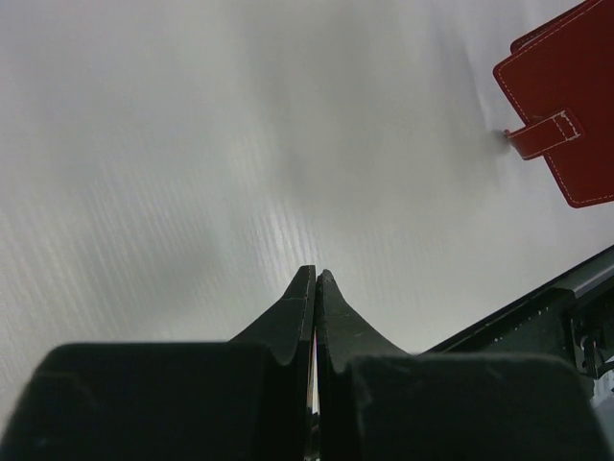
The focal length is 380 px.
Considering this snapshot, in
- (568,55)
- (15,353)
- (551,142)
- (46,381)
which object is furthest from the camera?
(551,142)

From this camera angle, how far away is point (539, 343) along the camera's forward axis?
322 millimetres

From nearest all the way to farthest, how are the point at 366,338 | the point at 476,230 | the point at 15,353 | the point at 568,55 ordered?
the point at 366,338 < the point at 15,353 < the point at 568,55 < the point at 476,230

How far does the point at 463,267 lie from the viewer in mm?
277

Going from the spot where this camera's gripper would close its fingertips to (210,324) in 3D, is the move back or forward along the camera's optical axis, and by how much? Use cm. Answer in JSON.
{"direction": "forward", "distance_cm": 4.8}

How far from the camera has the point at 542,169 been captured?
0.307 meters

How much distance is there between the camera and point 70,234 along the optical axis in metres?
0.166

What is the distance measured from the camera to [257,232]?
204mm

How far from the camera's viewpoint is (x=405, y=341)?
0.258 metres

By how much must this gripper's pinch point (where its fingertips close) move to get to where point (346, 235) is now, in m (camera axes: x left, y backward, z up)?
(-0.020, -0.080, 0.016)

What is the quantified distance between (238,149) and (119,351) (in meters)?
0.172

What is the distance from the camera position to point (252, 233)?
8.00 inches

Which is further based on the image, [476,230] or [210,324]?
[476,230]

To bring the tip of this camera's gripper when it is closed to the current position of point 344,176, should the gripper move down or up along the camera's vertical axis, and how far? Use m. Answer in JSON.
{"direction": "up", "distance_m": 0.052}

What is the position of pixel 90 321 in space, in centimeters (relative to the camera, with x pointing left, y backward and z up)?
(10.3, -17.3, -4.2)

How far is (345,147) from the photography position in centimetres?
22.4

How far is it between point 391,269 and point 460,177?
0.085m

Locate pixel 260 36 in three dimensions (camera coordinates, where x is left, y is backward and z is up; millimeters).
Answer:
(27, -196, 102)

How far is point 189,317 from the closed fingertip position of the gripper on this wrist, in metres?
0.081

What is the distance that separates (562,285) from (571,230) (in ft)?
0.167

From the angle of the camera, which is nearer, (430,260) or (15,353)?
(15,353)

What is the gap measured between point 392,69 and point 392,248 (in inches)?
4.45

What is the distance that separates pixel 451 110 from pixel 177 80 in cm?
17.9

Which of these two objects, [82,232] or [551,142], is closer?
[82,232]

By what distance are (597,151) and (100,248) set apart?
10.79 inches

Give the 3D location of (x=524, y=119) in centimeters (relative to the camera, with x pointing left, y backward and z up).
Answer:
(-13.6, -23.8, 7.1)

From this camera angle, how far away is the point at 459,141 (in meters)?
0.263
